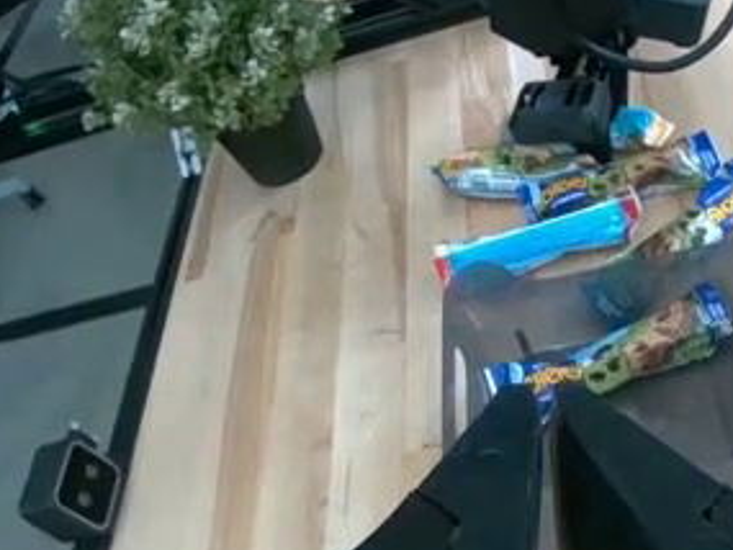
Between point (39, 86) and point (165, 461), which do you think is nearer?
point (165, 461)

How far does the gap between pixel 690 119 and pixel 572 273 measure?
0.502 ft

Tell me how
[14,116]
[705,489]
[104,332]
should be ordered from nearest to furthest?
[705,489], [14,116], [104,332]

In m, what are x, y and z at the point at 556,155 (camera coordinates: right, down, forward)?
(0.129, -0.081, 0.556)

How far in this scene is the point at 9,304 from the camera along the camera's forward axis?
7.244 ft

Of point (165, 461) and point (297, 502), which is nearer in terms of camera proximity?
point (297, 502)

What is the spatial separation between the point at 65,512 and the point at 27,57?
2.977 meters

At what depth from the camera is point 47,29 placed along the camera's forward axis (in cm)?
324.5

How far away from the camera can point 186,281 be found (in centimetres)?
65.5

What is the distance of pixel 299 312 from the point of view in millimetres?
586

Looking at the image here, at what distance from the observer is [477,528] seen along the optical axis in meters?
0.067

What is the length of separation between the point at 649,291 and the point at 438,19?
0.381 meters

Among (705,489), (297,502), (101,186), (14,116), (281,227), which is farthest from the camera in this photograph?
(101,186)

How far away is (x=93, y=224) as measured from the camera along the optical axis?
7.541ft

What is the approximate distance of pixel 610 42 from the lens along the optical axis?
0.478 metres

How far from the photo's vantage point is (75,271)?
2.189 meters

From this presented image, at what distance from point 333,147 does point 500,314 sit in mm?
266

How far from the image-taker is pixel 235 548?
48.2 cm

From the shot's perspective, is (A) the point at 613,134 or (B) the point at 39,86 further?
(B) the point at 39,86

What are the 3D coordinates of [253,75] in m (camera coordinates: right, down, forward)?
(-0.070, -0.127, 0.551)

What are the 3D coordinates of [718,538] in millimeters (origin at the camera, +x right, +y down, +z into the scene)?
(28, 21, 63)

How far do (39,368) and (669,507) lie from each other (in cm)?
207.3

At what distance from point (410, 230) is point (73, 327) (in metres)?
1.618
